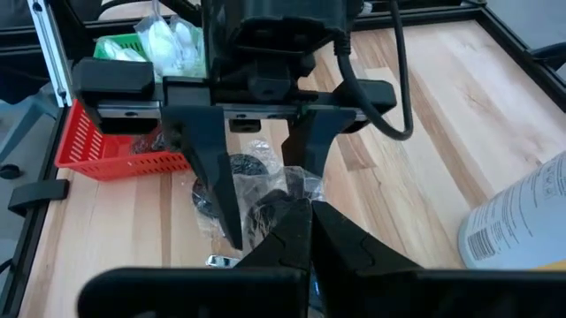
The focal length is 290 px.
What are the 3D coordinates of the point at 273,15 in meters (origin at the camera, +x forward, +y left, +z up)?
(0.115, 0.004, 0.058)

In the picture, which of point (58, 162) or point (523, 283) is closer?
point (523, 283)

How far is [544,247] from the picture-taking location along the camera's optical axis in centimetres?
21.9

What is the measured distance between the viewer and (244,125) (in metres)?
0.196

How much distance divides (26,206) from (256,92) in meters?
0.346

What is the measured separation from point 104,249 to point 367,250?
335 millimetres

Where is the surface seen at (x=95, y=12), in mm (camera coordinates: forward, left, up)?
(544, 362, 283)

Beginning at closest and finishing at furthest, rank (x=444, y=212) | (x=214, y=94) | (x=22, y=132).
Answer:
(x=214, y=94)
(x=444, y=212)
(x=22, y=132)

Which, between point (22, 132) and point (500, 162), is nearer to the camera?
point (500, 162)

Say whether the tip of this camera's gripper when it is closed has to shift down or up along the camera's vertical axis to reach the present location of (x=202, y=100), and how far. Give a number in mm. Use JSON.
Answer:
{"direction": "up", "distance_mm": 50}

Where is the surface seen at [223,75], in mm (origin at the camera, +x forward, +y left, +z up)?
(158, 34, 47)

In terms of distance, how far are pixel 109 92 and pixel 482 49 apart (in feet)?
1.994

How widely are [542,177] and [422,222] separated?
5.16 inches

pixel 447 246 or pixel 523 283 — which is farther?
pixel 447 246

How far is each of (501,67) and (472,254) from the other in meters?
0.372

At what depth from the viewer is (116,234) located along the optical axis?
32.0 centimetres

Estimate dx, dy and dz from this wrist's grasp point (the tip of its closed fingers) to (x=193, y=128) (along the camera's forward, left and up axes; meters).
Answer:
(0.033, 0.056, 0.034)

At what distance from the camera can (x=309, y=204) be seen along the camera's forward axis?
0.100 m

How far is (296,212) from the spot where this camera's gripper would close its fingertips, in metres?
0.020

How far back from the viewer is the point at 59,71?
40.6cm

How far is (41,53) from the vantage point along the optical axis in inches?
17.89

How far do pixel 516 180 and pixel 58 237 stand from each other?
1.829ft

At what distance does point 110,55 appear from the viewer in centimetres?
38.8

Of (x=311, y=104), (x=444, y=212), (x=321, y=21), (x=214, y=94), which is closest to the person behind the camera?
(x=321, y=21)

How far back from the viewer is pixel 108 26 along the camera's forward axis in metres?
0.492

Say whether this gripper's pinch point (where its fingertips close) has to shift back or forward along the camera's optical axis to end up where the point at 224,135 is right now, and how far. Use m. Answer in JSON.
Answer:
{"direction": "forward", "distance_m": 0.040}

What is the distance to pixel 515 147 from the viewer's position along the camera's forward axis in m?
0.396
